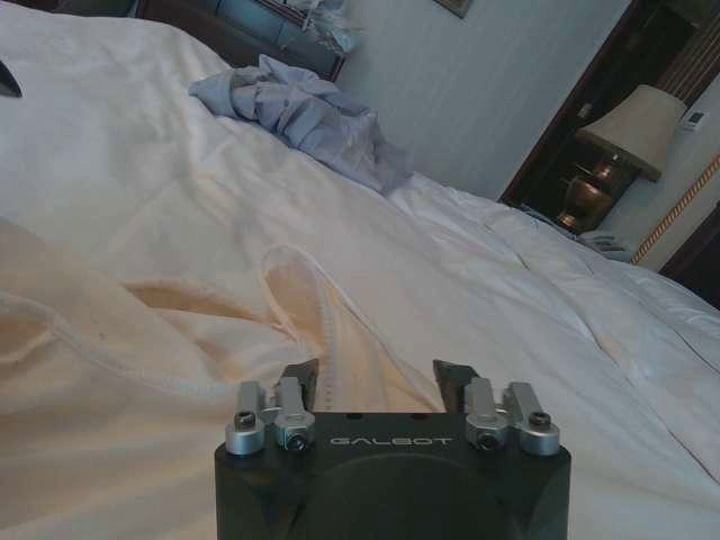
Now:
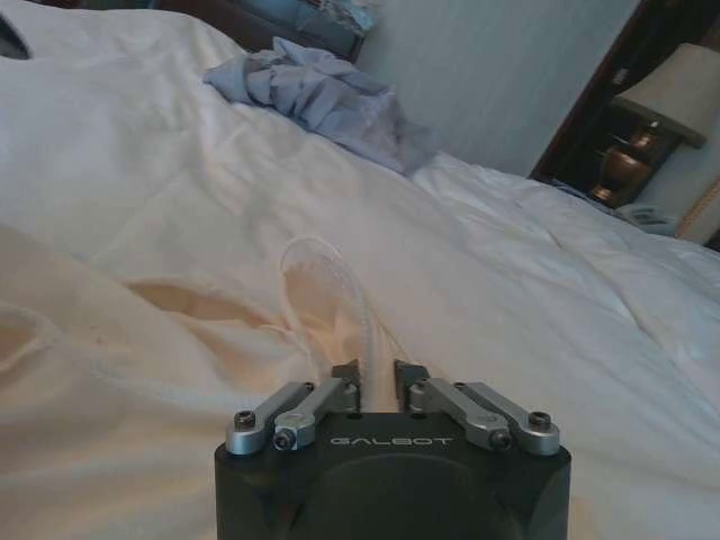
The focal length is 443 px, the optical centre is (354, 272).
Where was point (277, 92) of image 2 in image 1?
[262, 108]
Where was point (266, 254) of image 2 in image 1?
[252, 264]
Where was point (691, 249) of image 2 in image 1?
[647, 275]
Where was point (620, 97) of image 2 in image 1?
[584, 130]
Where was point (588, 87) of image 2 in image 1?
[556, 118]
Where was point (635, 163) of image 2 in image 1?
[597, 193]
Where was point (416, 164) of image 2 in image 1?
[393, 184]
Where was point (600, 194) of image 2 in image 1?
[565, 220]
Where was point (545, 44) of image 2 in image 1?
[516, 76]
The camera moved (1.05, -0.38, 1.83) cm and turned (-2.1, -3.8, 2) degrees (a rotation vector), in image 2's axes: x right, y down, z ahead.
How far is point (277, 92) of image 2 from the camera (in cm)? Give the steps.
In image 1: (262, 108)
Lens distortion: small
Without the rotation = (262, 108) rotated by (2.1, 3.8, -2) degrees = (285, 94)
Disparity in x = 285 - 277 = 8 px, too small to triangulate
Depth by eye: about 75.9 cm
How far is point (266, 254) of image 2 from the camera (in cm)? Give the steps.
In image 1: (252, 264)
Lens distortion: small
Without the rotation = (252, 264) rotated by (2.1, 3.8, -2) degrees = (282, 251)
Disparity in x = 282 - 266 = 16 px
Pixels from centre = 282 - 354 = -72 px
Depth = (focal length * move right - pixels from centre * move ahead) / disparity = (443 * 1.05 - (-72) * 1.83) / 16 = (465.15 - (-131.76)) / 16 = 596.91 / 16 = 37.3 cm
